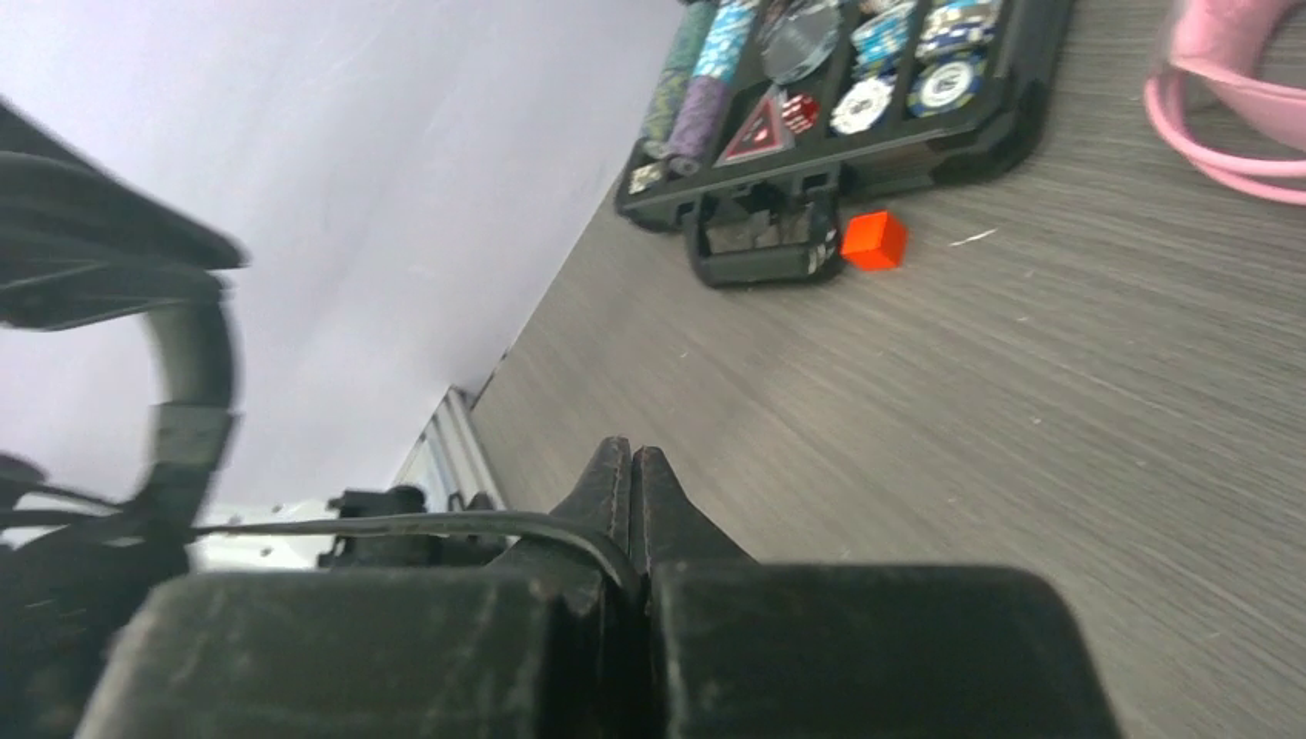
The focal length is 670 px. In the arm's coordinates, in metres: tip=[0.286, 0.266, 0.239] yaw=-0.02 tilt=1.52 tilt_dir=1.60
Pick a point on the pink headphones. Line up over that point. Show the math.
Pink headphones: pixel (1235, 34)
Where the gripper would land: (1016, 640)
Offset right in the picture ≈ 0.171 m
Offset up in the picture ≈ 0.204 m
Picture right, in the arm's axes = (cos(yaw), sin(yaw)) = (cos(-0.02), sin(-0.02)) = (1.000, -0.020)
Picture up, in the arm's axes = (-sin(yaw), cos(yaw)) = (0.020, 1.000)
Move = offset right × picture right + offset up × picture up = 0.171 × (1.000, -0.020) + 0.204 × (0.020, 1.000) = (0.175, 0.201) m
New position = tip + move = (0.286, 0.266) + (0.175, 0.201) = (0.461, 0.467) m
Length of the move = √(0.175² + 0.201²) = 0.267 m
Lined up to begin with (within 0.02 m)? 0.267 ≥ 0.02, so no
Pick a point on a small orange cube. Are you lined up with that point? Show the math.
Small orange cube: pixel (872, 247)
Where the gripper would land: (1016, 640)
Offset right in the picture ≈ -0.001 m
Offset up in the picture ≈ 0.214 m
Picture right, in the arm's axes = (cos(yaw), sin(yaw)) = (cos(-0.02), sin(-0.02)) = (1.000, -0.020)
Picture up, in the arm's axes = (-sin(yaw), cos(yaw)) = (0.020, 1.000)
Move = offset right × picture right + offset up × picture up = -0.001 × (1.000, -0.020) + 0.214 × (0.020, 1.000) = (0.003, 0.214) m
New position = tip + move = (0.286, 0.266) + (0.003, 0.214) = (0.289, 0.480) m
Length of the move = √(0.003² + 0.214²) = 0.214 m
Lined up (within 0.02 m)? 0.214 ≥ 0.02, so no
